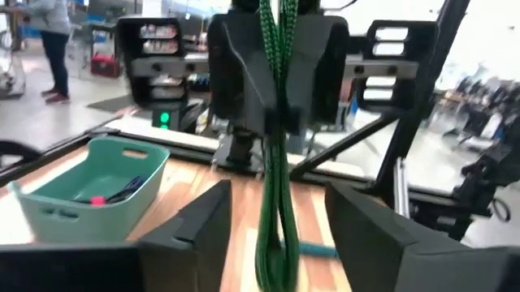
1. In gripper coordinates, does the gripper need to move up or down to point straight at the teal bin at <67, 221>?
Shift down.
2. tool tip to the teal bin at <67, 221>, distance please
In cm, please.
Looks like 32.7 cm.
